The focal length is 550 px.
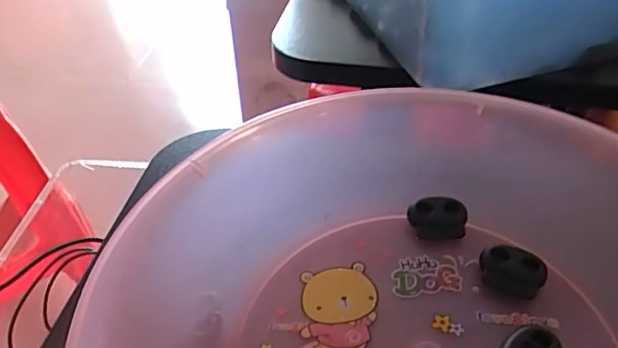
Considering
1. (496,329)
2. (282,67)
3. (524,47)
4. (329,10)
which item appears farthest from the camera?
(329,10)

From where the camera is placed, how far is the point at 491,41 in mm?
271

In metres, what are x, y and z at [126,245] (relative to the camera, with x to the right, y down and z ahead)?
(-0.054, 0.021, 0.164)

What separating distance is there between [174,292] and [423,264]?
0.283ft

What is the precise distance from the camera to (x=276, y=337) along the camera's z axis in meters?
0.178

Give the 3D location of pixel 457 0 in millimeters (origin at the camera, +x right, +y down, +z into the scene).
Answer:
(66, -77, 245)

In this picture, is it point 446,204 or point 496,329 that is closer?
point 496,329

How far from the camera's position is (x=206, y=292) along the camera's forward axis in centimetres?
18.8

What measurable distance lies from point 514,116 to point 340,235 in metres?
0.080

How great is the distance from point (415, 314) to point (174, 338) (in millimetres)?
77

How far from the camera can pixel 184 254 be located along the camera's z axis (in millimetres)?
183

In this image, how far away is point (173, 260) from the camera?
0.586 feet

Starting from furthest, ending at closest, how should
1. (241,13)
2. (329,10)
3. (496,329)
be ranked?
1. (241,13)
2. (329,10)
3. (496,329)

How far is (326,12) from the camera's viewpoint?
0.364 metres

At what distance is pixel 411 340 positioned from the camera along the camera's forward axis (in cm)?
17.3

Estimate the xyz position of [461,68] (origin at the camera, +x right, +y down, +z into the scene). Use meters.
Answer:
(0.078, -0.054, 0.280)

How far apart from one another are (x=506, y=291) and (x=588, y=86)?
0.523 feet

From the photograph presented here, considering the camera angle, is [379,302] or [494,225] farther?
[494,225]

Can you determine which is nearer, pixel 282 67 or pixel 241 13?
pixel 282 67

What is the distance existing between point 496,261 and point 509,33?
0.433ft

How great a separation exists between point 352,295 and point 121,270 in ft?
0.248

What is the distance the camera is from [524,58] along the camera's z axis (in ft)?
0.936

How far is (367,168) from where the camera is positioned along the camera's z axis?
21.9 cm
